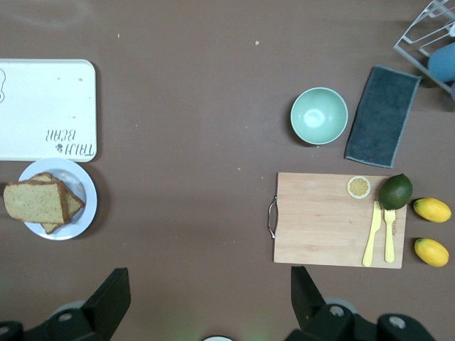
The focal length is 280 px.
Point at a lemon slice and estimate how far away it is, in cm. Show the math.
Pixel: (359, 186)
Endpoints: (347, 187), (370, 187)
Size in the image = 370 − 347 = 23 px
Actual size ≈ 5.9 cm
Depth = focal length × actual size ÷ size in the image = 280 × 5.9 ÷ 23 = 71.8 cm
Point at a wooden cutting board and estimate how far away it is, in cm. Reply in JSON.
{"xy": [323, 224], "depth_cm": 70.4}
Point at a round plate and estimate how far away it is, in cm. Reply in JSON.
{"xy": [65, 170], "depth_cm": 71.5}
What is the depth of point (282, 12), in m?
0.68
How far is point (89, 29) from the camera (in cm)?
70.9
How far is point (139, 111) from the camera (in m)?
0.72
